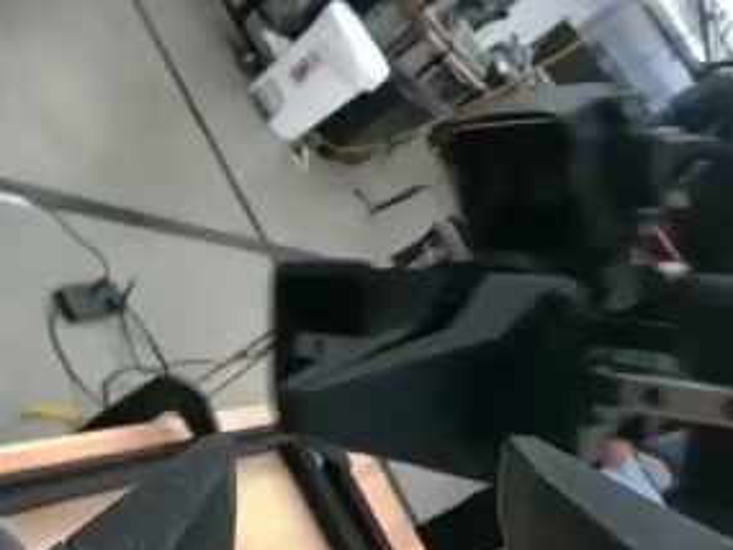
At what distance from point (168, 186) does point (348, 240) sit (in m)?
1.440

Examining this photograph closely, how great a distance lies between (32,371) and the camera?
182.4 centimetres

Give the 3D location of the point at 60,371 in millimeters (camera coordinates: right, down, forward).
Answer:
(-723, 227, 1901)

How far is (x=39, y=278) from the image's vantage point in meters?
2.053

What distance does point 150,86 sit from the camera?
342.9 cm

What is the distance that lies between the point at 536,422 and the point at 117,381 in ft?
6.455

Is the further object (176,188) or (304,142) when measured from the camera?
(304,142)

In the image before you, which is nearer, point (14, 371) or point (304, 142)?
point (14, 371)

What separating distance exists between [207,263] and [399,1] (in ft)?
8.754

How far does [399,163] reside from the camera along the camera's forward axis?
5.613 meters

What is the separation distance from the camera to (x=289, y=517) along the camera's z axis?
0.694m

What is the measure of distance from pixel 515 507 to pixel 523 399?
12.2 centimetres

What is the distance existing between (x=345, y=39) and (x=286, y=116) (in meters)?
0.504

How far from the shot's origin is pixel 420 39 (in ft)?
16.284

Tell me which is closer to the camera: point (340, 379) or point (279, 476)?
point (340, 379)

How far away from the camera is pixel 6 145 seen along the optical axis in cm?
229.5

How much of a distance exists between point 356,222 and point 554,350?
174.47 inches

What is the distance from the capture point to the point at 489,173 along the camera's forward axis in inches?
10.06

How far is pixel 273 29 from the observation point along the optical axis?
4.970 m

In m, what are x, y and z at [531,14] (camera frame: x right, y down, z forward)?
(0.896, -1.437, 4.794)

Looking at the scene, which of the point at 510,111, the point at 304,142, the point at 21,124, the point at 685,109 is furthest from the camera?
the point at 304,142

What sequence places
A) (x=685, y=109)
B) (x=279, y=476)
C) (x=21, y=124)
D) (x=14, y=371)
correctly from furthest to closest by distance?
(x=21, y=124) > (x=14, y=371) > (x=279, y=476) > (x=685, y=109)

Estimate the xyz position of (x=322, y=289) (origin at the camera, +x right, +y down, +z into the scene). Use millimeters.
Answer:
(-16, 5, 285)
